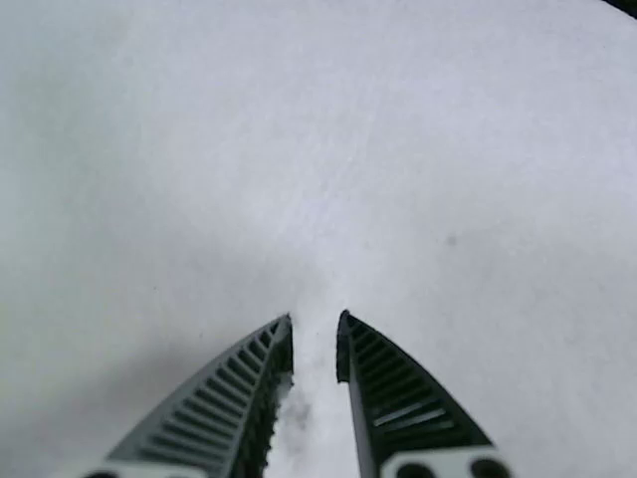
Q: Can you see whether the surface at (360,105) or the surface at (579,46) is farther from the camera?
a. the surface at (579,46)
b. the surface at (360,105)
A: a. the surface at (579,46)
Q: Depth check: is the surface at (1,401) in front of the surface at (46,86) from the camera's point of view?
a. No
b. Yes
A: b. Yes
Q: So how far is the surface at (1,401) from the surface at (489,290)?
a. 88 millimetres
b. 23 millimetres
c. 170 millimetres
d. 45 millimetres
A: c. 170 millimetres
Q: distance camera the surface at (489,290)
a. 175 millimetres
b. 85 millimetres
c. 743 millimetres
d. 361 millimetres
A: a. 175 millimetres
